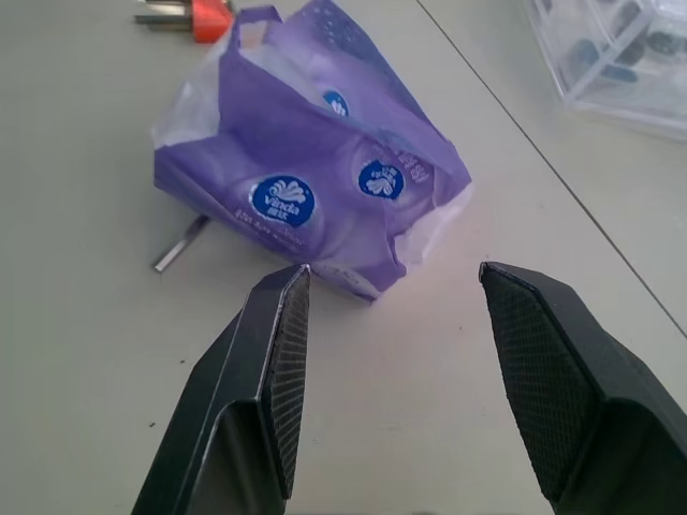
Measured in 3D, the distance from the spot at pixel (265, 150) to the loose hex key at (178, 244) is 66 millimetres.
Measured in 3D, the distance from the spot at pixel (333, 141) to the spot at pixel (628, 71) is 282 millimetres.
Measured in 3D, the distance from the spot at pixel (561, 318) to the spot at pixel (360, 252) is 112 millimetres.
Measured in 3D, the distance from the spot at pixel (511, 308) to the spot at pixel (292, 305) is 44 millimetres.
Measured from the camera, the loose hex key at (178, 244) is 198 millimetres away.
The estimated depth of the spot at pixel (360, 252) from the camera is 178 millimetres.
